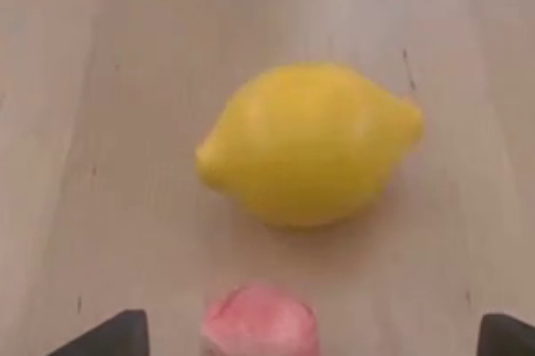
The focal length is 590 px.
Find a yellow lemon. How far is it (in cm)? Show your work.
Pixel: (304, 147)
Opposite edges: (235, 95), (380, 190)
Apparent size = sqrt((380 - 235)**2 + (190 - 95)**2) = 173 px
Physical size ~ 4.6 cm
Depth = focal length * physical size / apparent size = 590 * 4.6 / 173 = 15.7 cm
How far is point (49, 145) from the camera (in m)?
0.19
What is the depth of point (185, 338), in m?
0.16
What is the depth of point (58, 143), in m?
0.19
